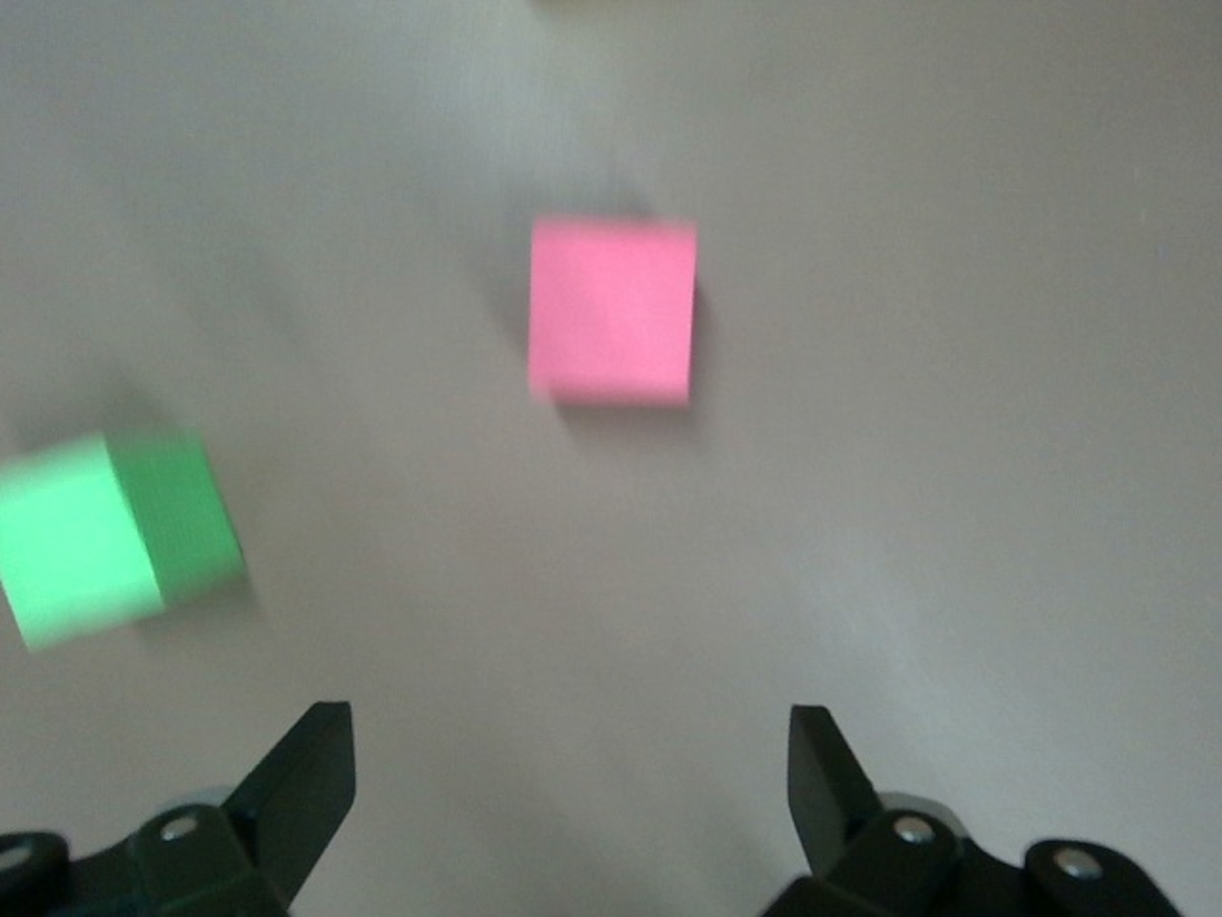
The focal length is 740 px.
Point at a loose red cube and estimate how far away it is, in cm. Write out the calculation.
Position in the image: (611, 308)
Edges: (528, 310), (694, 315)
Size in the image = sqrt((694 - 528)^2 + (315 - 310)^2) = 166 px
Physical size ≈ 6.1 cm
Depth = focal length * physical size / size in the image = 740 * 6.1 / 166 = 27.2 cm
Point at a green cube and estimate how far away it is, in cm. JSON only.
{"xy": [113, 533], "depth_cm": 28.5}
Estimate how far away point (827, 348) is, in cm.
33.1
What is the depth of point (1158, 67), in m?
0.311
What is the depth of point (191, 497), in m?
0.324
